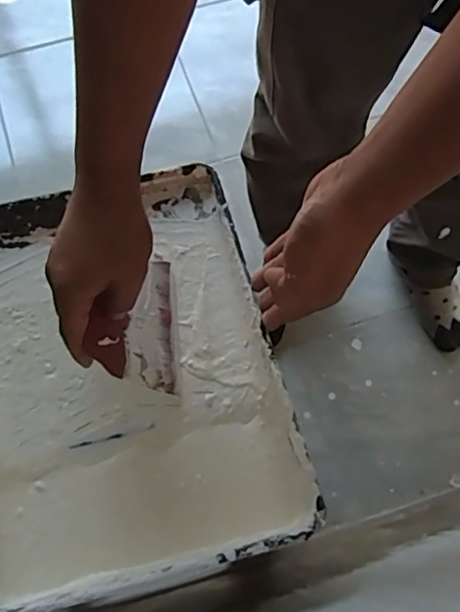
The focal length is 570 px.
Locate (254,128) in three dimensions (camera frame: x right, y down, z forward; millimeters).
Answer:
(29, -220, 710)

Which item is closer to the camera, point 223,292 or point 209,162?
point 223,292

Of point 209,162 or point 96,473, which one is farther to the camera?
point 209,162

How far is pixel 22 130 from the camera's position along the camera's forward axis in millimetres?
1120

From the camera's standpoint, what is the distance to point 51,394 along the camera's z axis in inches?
19.96

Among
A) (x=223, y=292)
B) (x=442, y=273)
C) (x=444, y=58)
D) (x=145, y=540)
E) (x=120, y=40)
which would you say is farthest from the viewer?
(x=442, y=273)

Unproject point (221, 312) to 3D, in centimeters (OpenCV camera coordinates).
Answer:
(-0.8, 0.6, 53.7)

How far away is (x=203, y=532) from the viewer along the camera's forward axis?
48.4 centimetres

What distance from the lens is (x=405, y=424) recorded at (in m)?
0.984

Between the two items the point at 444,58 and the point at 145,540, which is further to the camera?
the point at 145,540

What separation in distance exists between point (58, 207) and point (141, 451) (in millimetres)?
244

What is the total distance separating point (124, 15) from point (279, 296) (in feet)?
0.719

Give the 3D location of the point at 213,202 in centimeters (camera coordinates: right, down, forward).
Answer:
(-1.7, -10.3, 56.6)

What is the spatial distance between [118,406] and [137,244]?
16.2 centimetres

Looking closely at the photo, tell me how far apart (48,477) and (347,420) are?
0.608 m

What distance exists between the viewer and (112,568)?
468mm

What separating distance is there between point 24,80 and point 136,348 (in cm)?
88.9

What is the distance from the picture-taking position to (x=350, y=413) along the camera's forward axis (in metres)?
0.986

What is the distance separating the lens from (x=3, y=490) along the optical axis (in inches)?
18.89

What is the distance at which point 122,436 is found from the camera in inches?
19.90

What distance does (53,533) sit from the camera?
47.6 cm

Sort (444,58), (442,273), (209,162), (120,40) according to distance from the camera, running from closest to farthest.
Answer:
(444,58) < (120,40) < (442,273) < (209,162)

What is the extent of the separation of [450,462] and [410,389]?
0.129m
